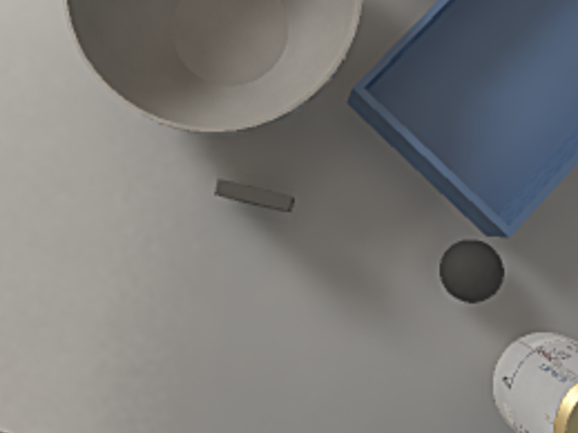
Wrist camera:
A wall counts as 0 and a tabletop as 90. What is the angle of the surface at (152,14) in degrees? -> 50 deg
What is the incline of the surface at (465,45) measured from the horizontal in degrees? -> 0 deg
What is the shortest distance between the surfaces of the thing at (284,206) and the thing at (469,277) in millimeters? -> 107 mm
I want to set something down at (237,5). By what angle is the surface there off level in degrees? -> 0 deg
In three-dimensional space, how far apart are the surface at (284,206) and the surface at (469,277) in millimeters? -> 132 mm
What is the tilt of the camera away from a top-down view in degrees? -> 1 deg
